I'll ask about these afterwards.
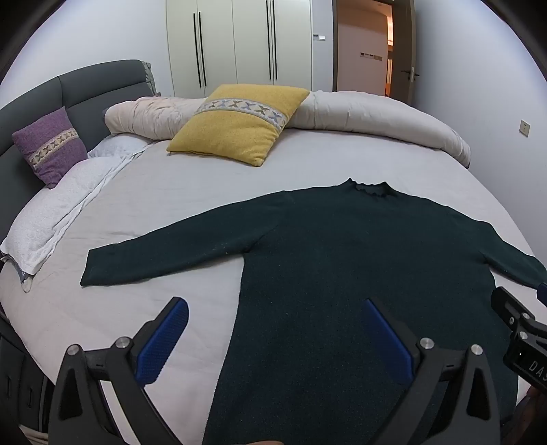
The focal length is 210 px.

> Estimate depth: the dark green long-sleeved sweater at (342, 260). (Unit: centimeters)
26.5 centimetres
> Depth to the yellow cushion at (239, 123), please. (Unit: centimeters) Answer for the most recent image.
52.3 centimetres
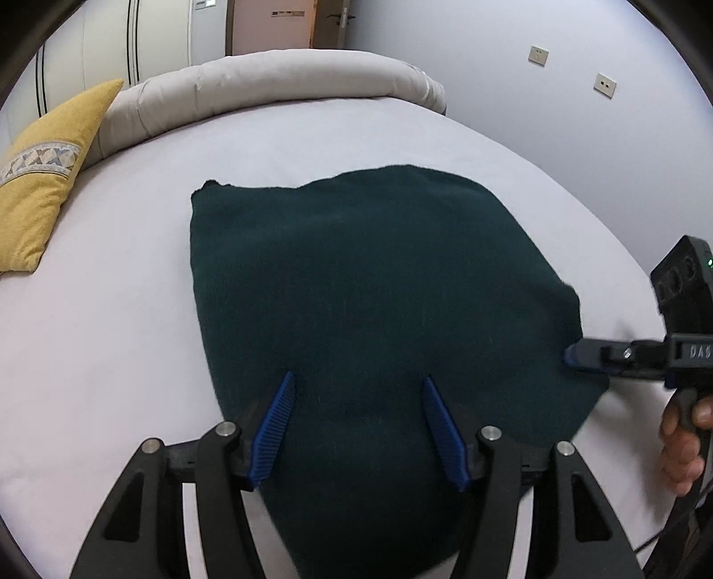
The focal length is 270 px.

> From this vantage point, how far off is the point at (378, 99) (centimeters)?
47.9 centimetres
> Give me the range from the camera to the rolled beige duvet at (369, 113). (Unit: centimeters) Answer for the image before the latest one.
60.1 centimetres
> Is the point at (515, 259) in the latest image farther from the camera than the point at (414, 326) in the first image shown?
Nope
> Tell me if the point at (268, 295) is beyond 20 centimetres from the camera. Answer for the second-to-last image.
Yep
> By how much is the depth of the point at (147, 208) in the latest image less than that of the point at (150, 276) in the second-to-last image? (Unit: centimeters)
5.8 centimetres
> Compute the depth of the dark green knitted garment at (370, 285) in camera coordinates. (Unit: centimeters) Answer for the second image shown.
14.0 centimetres
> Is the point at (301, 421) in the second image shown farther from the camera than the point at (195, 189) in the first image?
Nope
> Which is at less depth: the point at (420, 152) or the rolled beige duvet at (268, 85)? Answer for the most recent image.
The point at (420, 152)
